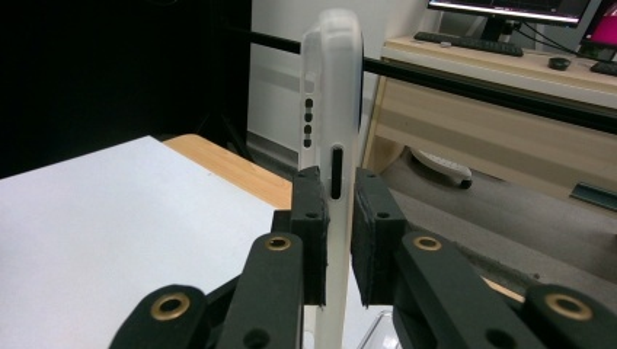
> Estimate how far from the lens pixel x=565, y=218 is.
162.2 centimetres, roughly.
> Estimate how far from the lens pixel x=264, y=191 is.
54.4 centimetres, roughly.
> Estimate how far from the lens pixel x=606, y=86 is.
94.5 centimetres, roughly.
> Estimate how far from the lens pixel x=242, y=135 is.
164.8 centimetres, roughly.
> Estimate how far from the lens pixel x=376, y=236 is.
7.7 centimetres, roughly.
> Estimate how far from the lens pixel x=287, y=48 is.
119.7 centimetres, roughly.
